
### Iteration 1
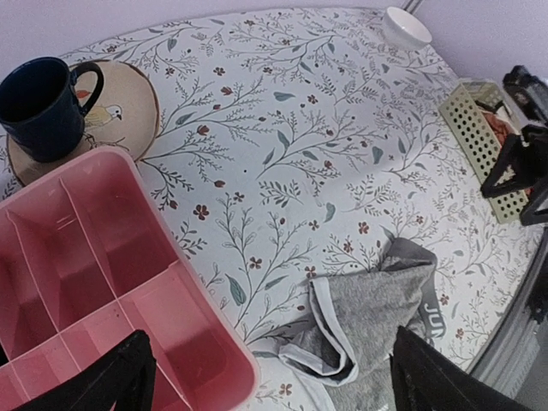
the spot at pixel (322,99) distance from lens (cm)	42
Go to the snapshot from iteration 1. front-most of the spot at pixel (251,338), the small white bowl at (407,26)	spot at pixel (251,338)

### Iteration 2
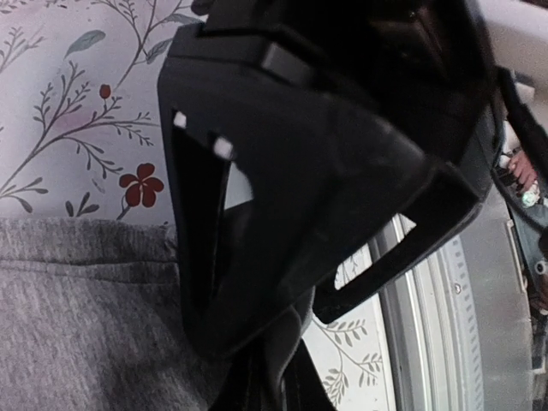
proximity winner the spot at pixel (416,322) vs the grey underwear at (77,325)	grey underwear at (77,325)
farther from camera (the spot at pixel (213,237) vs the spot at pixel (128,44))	spot at pixel (128,44)
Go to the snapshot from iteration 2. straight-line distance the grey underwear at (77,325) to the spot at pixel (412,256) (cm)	11
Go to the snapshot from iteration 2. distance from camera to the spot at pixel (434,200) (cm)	9
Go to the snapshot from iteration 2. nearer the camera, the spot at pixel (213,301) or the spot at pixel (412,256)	spot at pixel (213,301)
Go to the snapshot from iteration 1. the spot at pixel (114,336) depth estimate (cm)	23
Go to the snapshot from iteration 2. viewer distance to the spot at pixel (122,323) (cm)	8
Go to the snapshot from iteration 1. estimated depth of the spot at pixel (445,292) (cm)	35
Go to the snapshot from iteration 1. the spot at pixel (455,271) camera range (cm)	37
